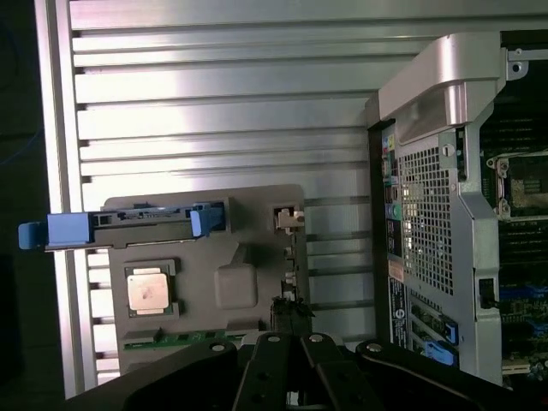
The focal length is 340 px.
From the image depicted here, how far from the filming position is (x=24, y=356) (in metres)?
1.210

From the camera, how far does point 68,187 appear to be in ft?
1.235

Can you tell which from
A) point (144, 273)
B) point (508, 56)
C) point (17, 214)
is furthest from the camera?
point (17, 214)

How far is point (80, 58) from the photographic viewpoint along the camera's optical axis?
371 mm

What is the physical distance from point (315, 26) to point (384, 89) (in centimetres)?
12.4

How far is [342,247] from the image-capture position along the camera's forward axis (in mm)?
385

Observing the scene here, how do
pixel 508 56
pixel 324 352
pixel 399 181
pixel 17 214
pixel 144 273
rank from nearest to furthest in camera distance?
pixel 324 352 → pixel 508 56 → pixel 399 181 → pixel 144 273 → pixel 17 214

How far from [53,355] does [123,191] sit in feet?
3.883

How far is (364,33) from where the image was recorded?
1.236ft

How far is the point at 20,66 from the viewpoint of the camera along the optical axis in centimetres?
115.1

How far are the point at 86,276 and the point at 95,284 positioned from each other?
0.042ft

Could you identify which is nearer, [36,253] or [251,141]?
[251,141]

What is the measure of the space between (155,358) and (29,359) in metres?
1.188

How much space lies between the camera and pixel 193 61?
1.226ft

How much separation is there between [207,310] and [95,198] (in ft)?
0.584

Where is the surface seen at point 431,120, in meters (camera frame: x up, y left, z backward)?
(0.068, -0.122, -0.257)

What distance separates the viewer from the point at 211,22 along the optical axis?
37.3cm

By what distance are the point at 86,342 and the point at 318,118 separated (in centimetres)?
36.3

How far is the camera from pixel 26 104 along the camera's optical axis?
114.9cm

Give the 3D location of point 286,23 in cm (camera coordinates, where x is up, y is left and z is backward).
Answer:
(20.8, -1.5, -37.5)

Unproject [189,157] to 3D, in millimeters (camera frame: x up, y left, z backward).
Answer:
(58, 94, -377)

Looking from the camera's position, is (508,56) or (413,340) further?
(413,340)
